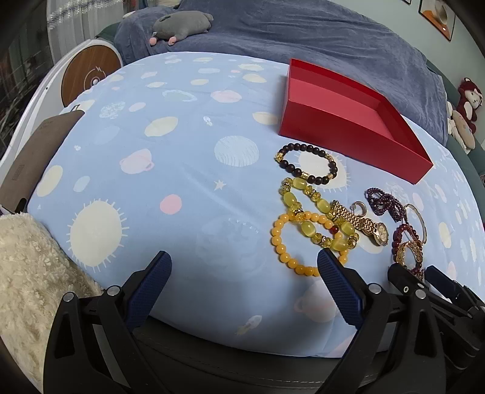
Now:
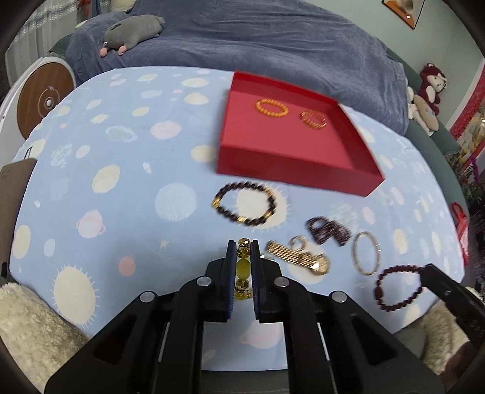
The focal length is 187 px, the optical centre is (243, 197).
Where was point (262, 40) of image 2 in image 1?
[309, 43]
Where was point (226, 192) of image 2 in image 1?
[289, 151]
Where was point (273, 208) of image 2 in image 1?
[335, 171]
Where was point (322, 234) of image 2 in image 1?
[380, 205]
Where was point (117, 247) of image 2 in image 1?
[163, 185]
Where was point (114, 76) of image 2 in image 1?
[168, 57]
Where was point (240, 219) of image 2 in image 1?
[303, 175]
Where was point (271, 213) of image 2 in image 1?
[333, 175]
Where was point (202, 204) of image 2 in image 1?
[264, 157]
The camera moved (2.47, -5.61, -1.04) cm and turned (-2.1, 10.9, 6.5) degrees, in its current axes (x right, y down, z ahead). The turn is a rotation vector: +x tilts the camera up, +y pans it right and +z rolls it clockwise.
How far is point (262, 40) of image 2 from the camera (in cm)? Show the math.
Same point in image 1: (309, 43)
Lens distortion: too large to triangulate
Estimated depth ≈ 84.8 cm
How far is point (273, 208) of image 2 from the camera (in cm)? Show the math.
Same point in image 1: (335, 171)
Lens distortion: too large to triangulate
Estimated depth ≈ 21.0 cm
